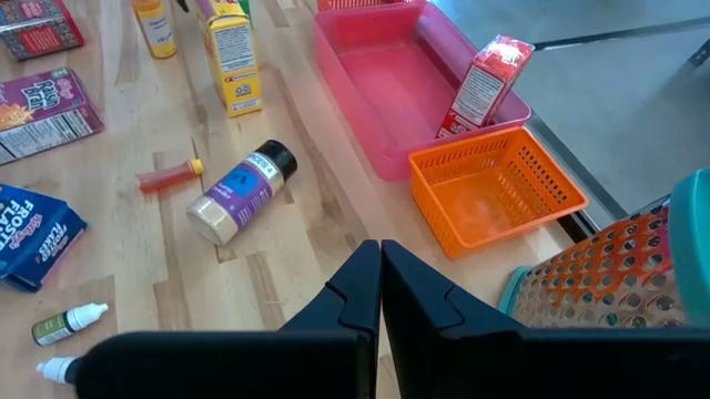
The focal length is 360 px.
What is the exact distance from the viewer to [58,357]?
11.00 inches

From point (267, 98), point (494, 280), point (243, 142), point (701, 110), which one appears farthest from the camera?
point (701, 110)

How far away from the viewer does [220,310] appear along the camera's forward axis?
312 mm

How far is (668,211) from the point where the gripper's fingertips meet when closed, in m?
0.190

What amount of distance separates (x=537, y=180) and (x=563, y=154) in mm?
1574

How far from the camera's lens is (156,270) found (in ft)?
1.068

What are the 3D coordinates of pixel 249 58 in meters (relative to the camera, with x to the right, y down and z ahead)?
(-0.111, -0.152, 0.388)

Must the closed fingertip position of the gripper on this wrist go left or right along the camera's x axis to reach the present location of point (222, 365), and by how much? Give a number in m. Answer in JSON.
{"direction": "left", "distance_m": 0.023}

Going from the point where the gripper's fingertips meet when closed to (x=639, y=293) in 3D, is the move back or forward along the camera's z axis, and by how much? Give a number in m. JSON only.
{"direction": "forward", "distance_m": 0.089}

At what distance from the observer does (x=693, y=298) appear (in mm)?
162

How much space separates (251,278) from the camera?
33.2cm

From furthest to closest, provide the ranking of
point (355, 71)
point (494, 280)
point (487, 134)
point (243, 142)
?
point (355, 71) > point (243, 142) > point (487, 134) > point (494, 280)

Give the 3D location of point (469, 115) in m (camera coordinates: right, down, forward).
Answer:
(0.127, -0.089, 0.387)

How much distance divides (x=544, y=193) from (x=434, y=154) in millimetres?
130

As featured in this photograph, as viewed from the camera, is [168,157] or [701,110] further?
[701,110]

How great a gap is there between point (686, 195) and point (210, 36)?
39.3 centimetres

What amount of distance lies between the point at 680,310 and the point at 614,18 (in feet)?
10.698

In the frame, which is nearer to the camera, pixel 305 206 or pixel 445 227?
pixel 445 227

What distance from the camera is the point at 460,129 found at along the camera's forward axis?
1.331ft

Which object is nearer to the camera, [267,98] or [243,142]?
[243,142]

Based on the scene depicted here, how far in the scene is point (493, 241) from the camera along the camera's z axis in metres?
0.323

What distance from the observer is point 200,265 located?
1.093ft

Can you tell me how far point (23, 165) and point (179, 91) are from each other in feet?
0.594

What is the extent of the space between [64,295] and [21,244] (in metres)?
0.053

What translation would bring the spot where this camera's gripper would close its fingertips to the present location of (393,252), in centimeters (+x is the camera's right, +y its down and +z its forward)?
(0.0, -0.4, -1.4)

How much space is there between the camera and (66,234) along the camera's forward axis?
1.031ft

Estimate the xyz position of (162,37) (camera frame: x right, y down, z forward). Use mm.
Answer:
(-248, -211, 468)
